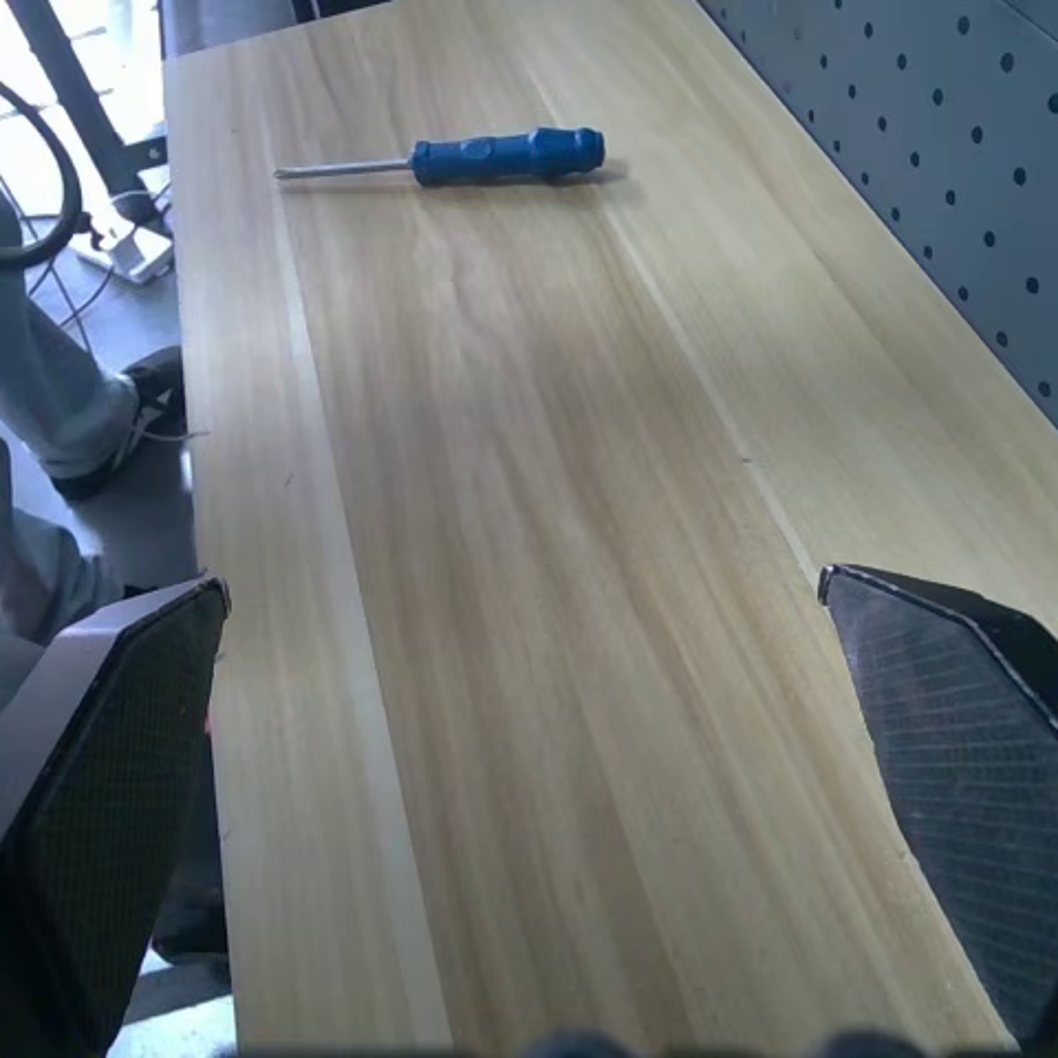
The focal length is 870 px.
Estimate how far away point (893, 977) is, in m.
0.210
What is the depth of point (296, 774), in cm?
25.6
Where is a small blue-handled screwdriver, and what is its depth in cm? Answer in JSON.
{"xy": [552, 153], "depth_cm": 37.8}
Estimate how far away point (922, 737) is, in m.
0.084
